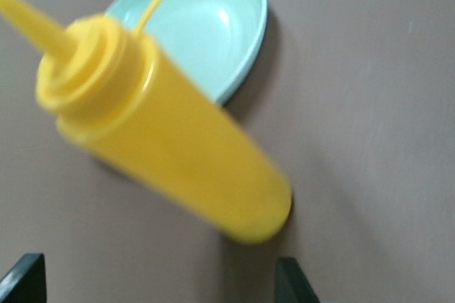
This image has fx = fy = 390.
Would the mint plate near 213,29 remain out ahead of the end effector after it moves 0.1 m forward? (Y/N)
Y
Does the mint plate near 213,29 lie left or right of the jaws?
right
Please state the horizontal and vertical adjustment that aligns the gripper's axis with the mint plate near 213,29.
0.032 m right; 0.117 m up
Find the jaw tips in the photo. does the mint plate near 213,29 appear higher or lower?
higher
